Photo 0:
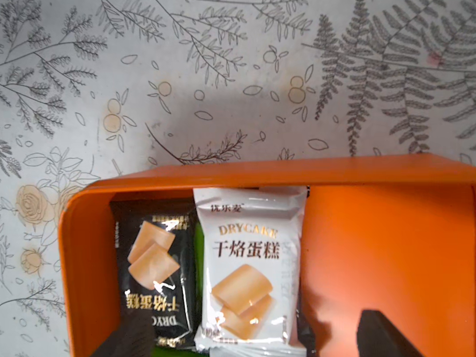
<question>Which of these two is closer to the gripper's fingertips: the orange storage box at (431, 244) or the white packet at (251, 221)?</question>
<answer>the white packet</answer>
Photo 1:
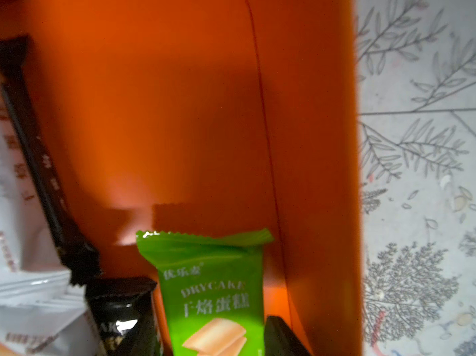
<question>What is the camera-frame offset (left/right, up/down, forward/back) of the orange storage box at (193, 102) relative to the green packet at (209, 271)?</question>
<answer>6 mm left, 61 mm up, 4 mm back</answer>
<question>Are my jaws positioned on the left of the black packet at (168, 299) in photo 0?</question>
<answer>no</answer>
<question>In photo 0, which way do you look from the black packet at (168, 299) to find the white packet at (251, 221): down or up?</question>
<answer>up</answer>
